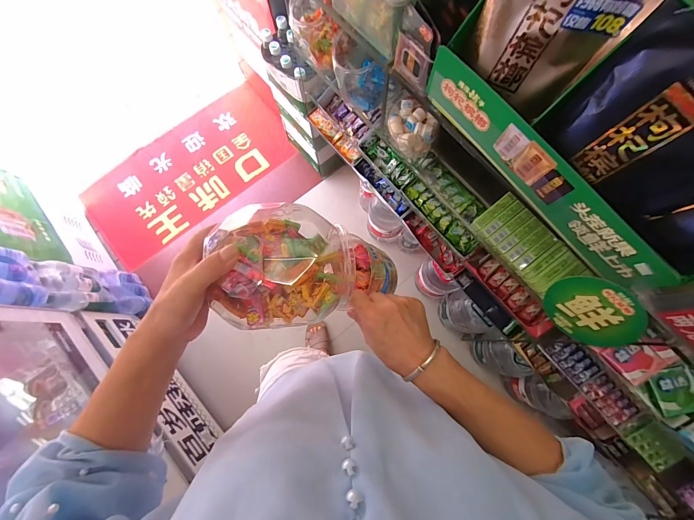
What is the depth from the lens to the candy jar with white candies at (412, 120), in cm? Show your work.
Opposite edges: (411, 95), (411, 160)
Real span across the line of sight: about 13.6 cm
Span in the image = 160 - 95 = 65 px
Focal length: about 300 px
Distance = focal length * real span / span in the image = 300 * 13.6 / 65 = 62.8 cm
